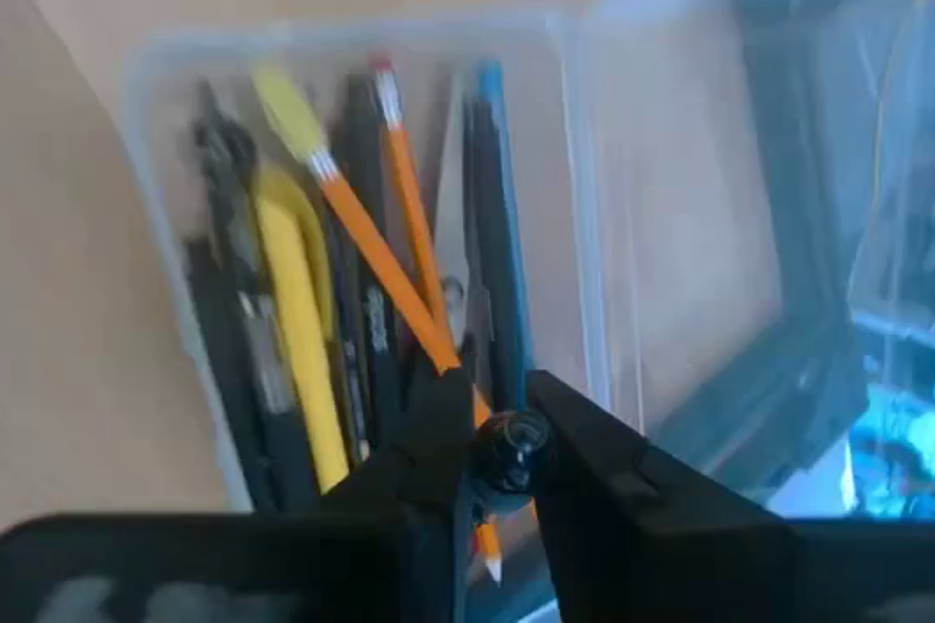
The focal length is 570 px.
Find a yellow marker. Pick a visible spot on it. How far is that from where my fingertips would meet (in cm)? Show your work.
Where the fingertips would meet: pixel (486, 403), depth ≈ 10.9 cm
Yellow marker: pixel (286, 215), depth ≈ 15.4 cm
Forward = object depth - fingertip depth = 15.4 - 10.9 = 4.5 cm
Right of the fingertips ≈ -5.0 cm
Down from the fingertips ≈ -4.3 cm
Distance = √(forward² + right² + down²) = √(4.5² + (-5.0)² + (-4.3)²) = 8.0 cm
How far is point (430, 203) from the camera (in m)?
0.186
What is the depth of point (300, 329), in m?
0.158
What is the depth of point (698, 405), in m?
0.271
